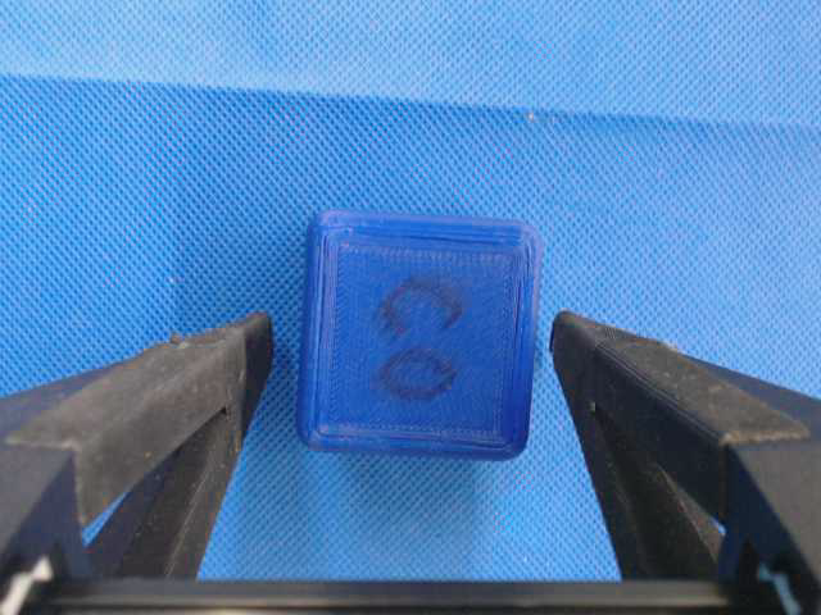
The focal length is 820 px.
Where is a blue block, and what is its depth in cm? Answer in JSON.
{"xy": [423, 304], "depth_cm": 14.6}
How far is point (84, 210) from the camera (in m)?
0.173
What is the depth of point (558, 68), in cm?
17.3
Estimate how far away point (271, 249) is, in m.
0.175
